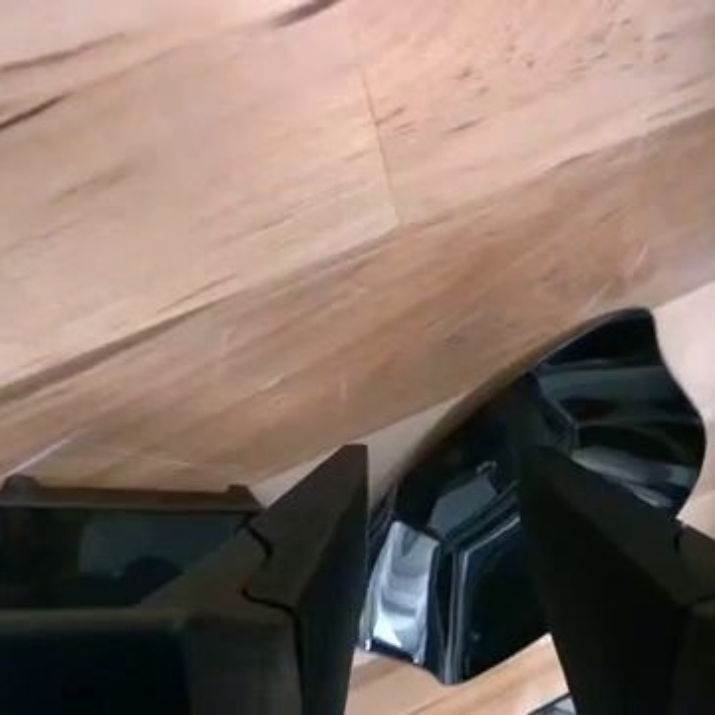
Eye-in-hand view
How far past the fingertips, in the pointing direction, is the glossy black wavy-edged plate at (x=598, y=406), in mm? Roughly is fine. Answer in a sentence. Counting only the direction the gripper points, the glossy black wavy-edged plate at (x=598, y=406) is ahead of the jaw tips by 44 mm.
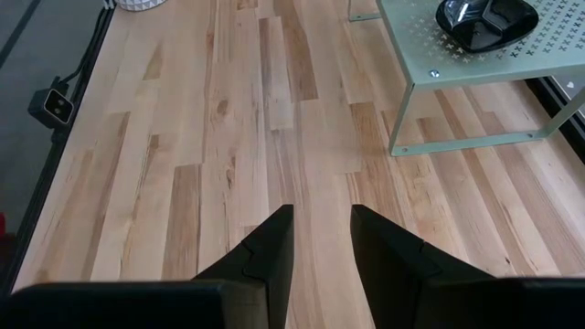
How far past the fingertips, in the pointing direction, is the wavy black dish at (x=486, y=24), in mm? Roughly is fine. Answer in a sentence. Counting only the direction the gripper points, the wavy black dish at (x=486, y=24) is ahead of the jaw tips by 224 mm.
